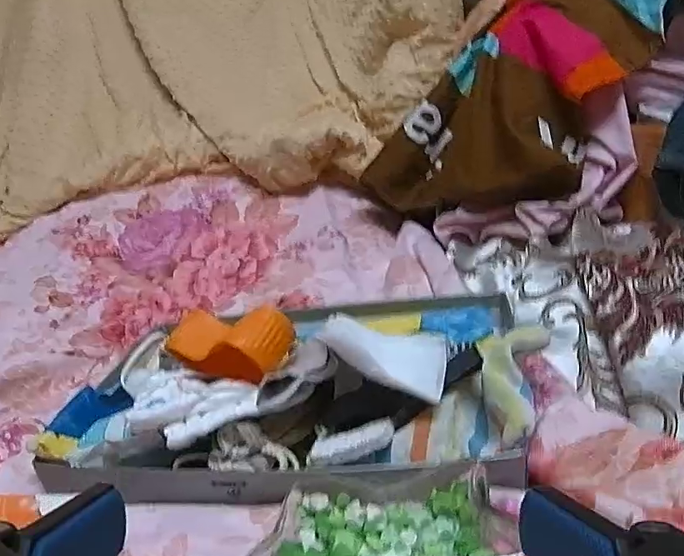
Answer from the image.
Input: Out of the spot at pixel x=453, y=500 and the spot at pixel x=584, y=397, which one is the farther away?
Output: spot at pixel x=584, y=397
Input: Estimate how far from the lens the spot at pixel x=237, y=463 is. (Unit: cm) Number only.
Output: 36.3
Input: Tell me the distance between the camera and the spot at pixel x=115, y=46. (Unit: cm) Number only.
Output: 101.4
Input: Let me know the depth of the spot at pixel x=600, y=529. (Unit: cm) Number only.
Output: 9.3
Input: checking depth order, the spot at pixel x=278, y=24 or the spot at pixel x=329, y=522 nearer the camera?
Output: spot at pixel x=329, y=522
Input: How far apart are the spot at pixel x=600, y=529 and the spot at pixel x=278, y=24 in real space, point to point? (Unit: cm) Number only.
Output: 111.0
